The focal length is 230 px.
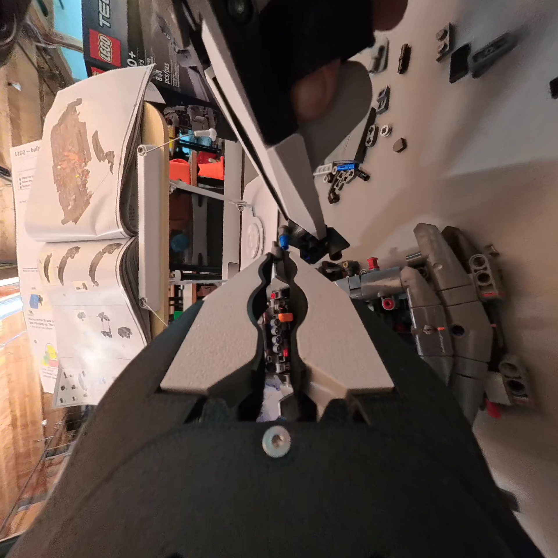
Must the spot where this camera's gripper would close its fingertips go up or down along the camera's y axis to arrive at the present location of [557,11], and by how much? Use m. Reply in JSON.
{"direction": "up", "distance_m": 0.103}

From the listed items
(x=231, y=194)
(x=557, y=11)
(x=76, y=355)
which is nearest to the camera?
(x=557, y=11)

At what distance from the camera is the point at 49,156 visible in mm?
348

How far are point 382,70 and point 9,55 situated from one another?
223 millimetres

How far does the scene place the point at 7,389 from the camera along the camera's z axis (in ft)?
14.207

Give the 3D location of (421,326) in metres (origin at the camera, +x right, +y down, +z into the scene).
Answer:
(0.071, 0.023, 0.116)

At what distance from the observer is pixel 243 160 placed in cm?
49.5

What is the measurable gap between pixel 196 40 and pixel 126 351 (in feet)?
1.173

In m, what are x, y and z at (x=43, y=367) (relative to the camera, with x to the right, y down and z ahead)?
(-0.427, 0.160, 0.424)

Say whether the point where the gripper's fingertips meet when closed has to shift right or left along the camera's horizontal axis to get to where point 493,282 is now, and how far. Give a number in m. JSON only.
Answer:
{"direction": "right", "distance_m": 0.101}

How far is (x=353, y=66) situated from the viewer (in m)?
0.098

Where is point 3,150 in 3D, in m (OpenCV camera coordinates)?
(-4.647, -2.170, 3.951)

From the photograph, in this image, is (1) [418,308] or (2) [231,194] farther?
(2) [231,194]

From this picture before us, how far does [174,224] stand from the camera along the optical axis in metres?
1.372

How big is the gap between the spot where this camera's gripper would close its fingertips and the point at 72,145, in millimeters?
387

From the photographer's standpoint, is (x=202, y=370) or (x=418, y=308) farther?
(x=418, y=308)

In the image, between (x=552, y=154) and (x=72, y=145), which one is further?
(x=72, y=145)

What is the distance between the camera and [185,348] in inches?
2.93

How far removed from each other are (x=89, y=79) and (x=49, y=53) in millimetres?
7326

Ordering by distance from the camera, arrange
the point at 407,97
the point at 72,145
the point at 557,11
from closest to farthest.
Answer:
the point at 557,11
the point at 407,97
the point at 72,145

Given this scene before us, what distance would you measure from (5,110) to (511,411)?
680.5 cm

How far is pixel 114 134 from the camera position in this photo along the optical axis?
0.302 m

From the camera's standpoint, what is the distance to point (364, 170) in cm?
20.2

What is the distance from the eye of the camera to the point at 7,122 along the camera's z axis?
4016 mm

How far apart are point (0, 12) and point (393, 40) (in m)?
0.223

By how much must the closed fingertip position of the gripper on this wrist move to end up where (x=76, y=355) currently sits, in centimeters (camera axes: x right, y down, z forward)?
(-31.7, 13.5, 21.4)
